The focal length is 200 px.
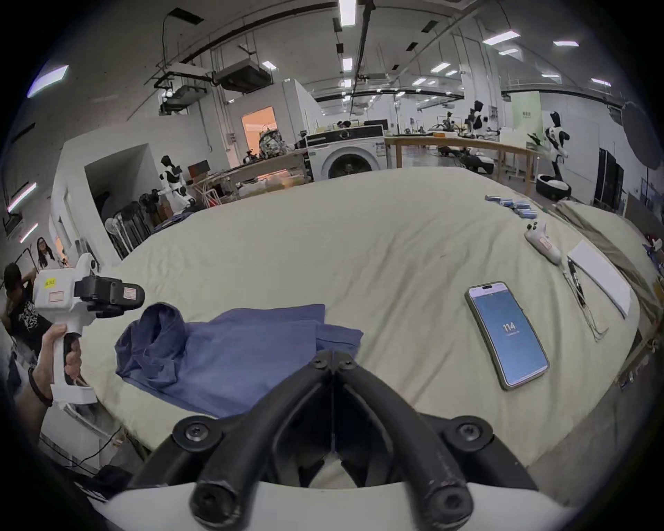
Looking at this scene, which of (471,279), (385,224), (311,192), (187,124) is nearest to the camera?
(471,279)

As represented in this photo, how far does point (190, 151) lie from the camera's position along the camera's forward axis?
4.051m

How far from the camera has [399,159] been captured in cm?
137.7

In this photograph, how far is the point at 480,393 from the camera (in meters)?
0.132

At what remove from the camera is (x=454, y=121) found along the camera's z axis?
13.734ft

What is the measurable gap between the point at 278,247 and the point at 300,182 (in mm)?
1516

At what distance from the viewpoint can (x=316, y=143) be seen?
4.201 ft

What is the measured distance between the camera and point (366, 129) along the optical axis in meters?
1.202

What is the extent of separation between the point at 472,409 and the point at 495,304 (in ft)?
0.466

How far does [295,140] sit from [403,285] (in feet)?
21.136

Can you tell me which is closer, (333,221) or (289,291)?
(289,291)

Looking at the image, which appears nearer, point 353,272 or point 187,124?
point 353,272

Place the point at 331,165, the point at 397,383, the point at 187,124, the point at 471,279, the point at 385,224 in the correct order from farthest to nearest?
the point at 187,124, the point at 331,165, the point at 385,224, the point at 471,279, the point at 397,383

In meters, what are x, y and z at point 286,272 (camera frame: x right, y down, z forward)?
(-0.085, 0.012, 0.359)

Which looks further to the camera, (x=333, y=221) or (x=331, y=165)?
(x=331, y=165)

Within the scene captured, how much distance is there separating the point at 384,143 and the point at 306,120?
5636 millimetres

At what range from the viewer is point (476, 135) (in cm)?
264.2

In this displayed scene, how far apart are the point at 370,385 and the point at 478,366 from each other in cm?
17.0

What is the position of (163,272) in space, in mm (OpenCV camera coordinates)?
(-527, 23, 467)

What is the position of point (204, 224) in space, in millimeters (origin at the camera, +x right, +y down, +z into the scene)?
(-594, -190, 779)

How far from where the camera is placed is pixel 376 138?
123.0 cm

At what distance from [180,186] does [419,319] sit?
439.4 centimetres

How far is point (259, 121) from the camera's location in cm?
490.2
